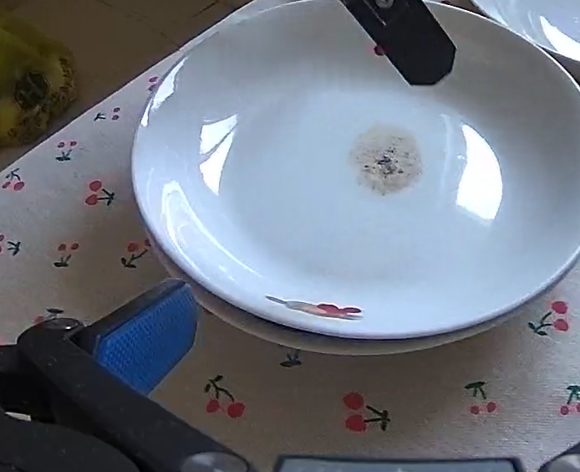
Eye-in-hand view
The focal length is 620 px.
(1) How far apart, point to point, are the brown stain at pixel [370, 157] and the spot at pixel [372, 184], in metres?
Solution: 0.014 metres.
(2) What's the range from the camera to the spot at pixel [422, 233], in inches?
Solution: 9.1 inches.
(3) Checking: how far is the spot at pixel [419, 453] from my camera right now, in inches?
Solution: 7.5 inches.
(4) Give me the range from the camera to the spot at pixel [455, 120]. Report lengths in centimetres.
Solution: 26.0 centimetres.
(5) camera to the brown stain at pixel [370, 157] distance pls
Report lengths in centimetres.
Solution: 25.6 centimetres.
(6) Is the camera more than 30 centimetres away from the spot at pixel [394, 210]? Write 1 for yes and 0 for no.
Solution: 0
